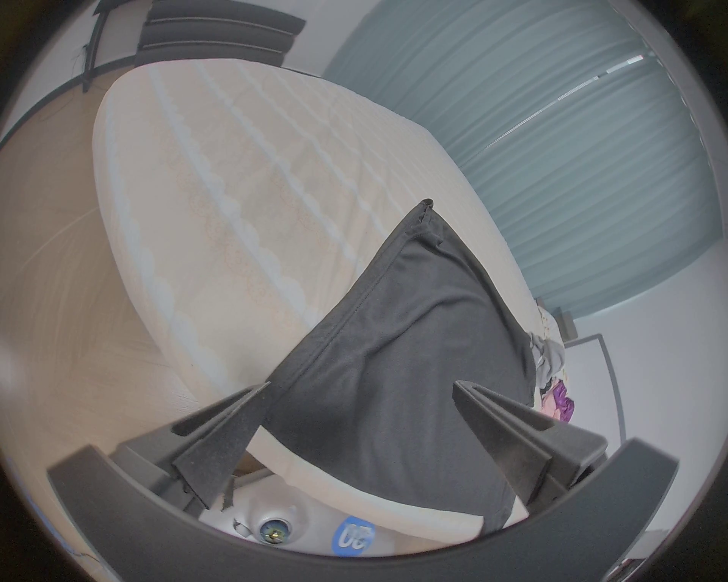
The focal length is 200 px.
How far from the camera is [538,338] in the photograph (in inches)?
23.24

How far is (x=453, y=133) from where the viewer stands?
1.140 meters

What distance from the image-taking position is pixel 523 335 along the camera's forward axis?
414 mm

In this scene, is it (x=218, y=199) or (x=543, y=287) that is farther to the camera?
(x=543, y=287)

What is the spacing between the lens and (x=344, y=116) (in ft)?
1.077

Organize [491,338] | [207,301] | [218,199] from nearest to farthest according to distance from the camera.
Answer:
[207,301] < [218,199] < [491,338]

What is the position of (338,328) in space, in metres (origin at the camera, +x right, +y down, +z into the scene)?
(-0.020, 0.029, 0.152)

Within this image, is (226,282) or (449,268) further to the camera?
(449,268)

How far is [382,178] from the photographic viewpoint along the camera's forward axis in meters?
0.300

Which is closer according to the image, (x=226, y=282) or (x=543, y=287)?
(x=226, y=282)

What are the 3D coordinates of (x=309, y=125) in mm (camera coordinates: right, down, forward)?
(-81, -252, 240)

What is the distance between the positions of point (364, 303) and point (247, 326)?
0.331 ft

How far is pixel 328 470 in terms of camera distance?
112mm

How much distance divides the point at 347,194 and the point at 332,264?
10.7 centimetres

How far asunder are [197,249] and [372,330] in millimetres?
152

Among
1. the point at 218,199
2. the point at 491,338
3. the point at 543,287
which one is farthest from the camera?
the point at 543,287

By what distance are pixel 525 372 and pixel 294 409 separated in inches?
23.87

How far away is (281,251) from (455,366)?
0.245m

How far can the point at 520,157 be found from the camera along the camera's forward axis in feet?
3.249

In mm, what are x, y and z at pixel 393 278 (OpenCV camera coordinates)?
(34, -15, 218)

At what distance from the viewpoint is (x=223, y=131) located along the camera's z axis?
0.145m

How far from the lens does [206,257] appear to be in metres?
0.114

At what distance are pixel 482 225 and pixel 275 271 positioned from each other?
821mm
